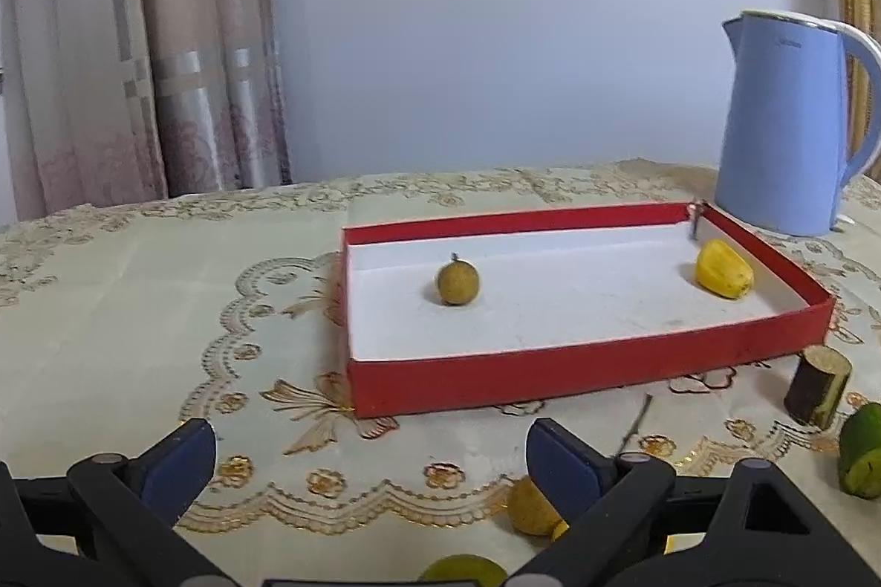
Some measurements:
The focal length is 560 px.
> A vertical partition drawn in the image halfway between the blue kettle and the small round brown fruit at pixel [457, 282] splits the picture in two. Which part holds the blue kettle: left or right?
right
> Would a right-to-left scan of this photo reach the small round brown fruit at pixel [457, 282] before the blue kettle?
no
> Using the usual image convention with the origin at the top-left corner, which has a greater row index: the small round brown fruit at pixel [457, 282] or the blue kettle?
the small round brown fruit
